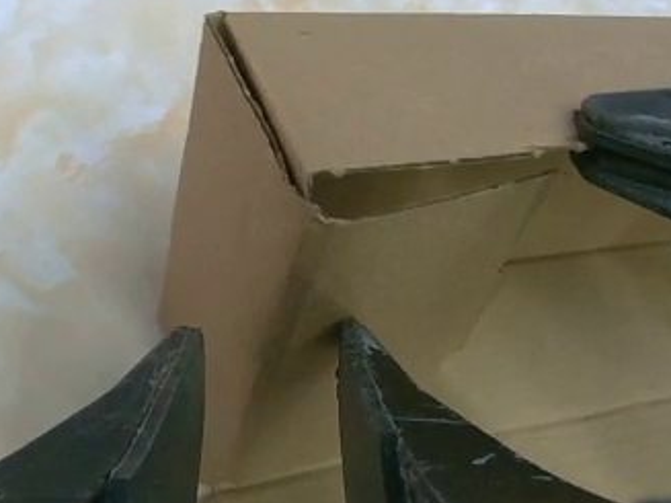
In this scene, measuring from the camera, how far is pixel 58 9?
9.28 inches

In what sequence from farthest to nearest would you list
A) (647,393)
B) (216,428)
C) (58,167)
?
(647,393)
(58,167)
(216,428)

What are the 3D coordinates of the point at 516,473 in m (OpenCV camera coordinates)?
(0.018, 0.022, 0.082)

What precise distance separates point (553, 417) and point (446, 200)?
0.13 metres

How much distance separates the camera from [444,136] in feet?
0.42

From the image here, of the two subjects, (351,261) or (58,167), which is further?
(58,167)

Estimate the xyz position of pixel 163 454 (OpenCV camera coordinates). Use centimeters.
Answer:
(-2.0, 2.3, 9.0)

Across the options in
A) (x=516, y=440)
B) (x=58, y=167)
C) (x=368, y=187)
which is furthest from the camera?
(x=516, y=440)

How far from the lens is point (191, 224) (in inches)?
6.62

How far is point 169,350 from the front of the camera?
127 mm

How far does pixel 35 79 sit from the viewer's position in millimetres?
223

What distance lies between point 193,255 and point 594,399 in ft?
0.46

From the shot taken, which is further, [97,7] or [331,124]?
[97,7]

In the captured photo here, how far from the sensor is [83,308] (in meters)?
0.20

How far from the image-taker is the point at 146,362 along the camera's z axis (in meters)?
0.12

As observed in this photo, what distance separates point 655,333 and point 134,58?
0.606ft

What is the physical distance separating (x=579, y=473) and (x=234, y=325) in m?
0.13

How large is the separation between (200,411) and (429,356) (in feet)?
0.22

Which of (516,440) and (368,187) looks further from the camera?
(516,440)

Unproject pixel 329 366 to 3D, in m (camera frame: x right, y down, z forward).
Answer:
(-0.002, 0.023, 0.159)

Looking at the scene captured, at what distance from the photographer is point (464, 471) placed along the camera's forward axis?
3.23 inches

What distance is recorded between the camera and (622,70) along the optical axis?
0.515 feet

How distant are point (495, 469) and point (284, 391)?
0.08 m
